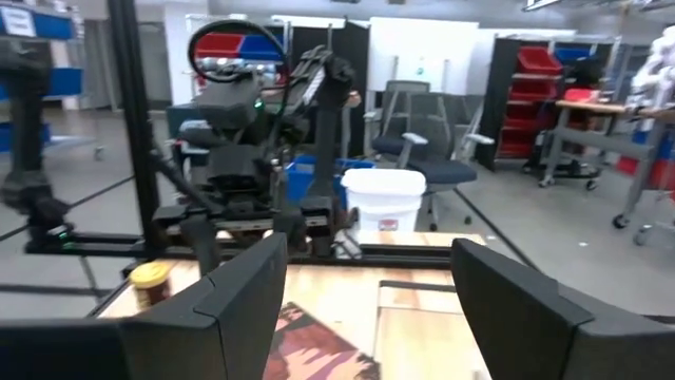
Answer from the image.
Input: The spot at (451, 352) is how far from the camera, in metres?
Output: About 0.509 metres.
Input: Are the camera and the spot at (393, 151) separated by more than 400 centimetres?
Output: No.
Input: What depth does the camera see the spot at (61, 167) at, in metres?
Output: About 3.553 metres.
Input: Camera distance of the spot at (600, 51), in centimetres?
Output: About 371.1 centimetres.
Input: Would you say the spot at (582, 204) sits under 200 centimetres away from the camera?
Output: No.
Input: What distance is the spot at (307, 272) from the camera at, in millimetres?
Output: About 694 millimetres.
